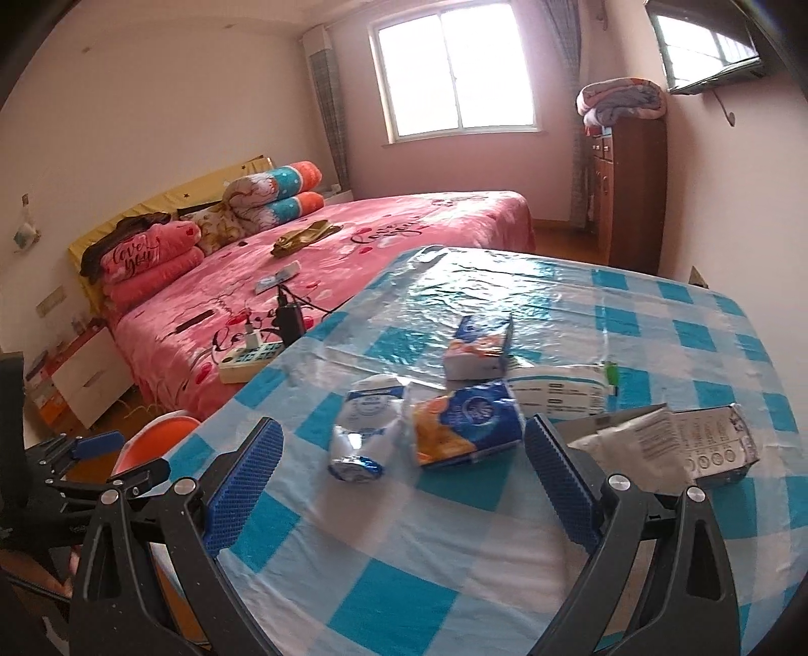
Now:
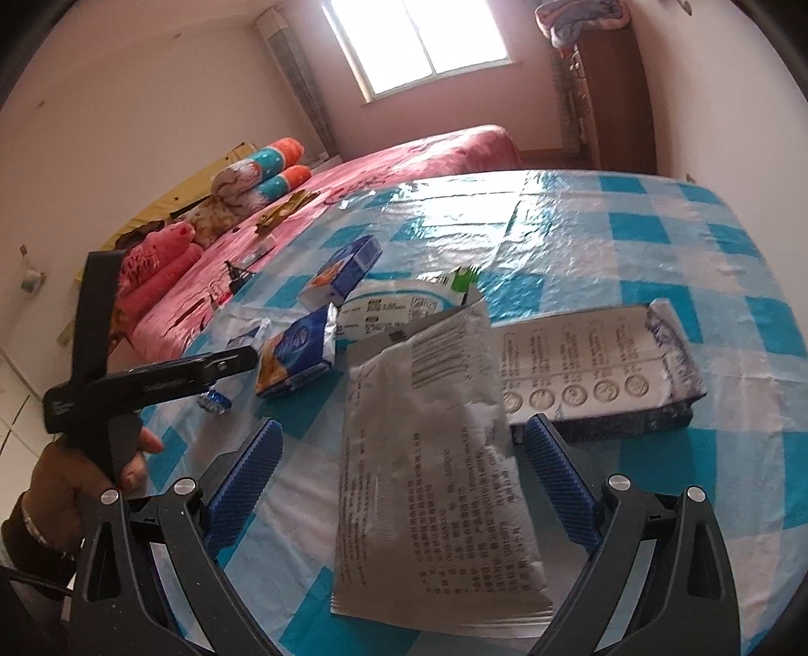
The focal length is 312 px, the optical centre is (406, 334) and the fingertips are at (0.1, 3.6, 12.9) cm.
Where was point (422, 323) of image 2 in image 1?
[628, 413]
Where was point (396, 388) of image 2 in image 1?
[630, 460]
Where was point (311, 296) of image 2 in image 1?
[461, 364]
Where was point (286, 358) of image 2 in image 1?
[466, 430]
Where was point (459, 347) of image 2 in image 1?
[671, 433]
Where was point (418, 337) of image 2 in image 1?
[635, 424]
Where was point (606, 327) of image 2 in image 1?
[713, 420]
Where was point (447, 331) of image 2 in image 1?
[659, 421]
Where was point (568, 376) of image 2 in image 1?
[698, 450]
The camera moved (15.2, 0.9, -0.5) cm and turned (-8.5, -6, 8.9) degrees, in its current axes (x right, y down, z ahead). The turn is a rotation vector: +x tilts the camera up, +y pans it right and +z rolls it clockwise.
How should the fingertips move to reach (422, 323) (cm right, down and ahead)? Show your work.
In image 1: (628, 413)
Lens distortion: too large to triangulate
Estimated depth ≈ 14.8 cm
Right of the camera = (x − centre x) × depth / focal length = (422 − 406) × 14.8 / 312 = 0.8 cm
Down from the camera = (y − centre y) × depth / focal length = (323 − 334) × 14.8 / 312 = -0.5 cm
Offset = (right, down, depth) − fingertips = (0.8, -0.5, 14.8) − (0.1, 3.6, 12.9) = (0.7, -4.1, 1.9) cm
Between the fingers? no
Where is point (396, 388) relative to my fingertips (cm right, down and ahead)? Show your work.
In image 1: (630, 460)
Lens distortion: too large to triangulate
Estimated depth ≈ 12.9 cm
Right of the camera = (x − centre x) × depth / focal length = (396 − 406) × 12.9 / 312 = -0.4 cm
Down from the camera = (y − centre y) × depth / focal length = (388 − 334) × 12.9 / 312 = 2.2 cm
Offset = (right, down, depth) − fingertips = (-0.4, 2.2, 12.9) − (0.1, 3.6, 12.9) = (-0.5, -1.4, 0.0) cm
Between the fingers? maybe
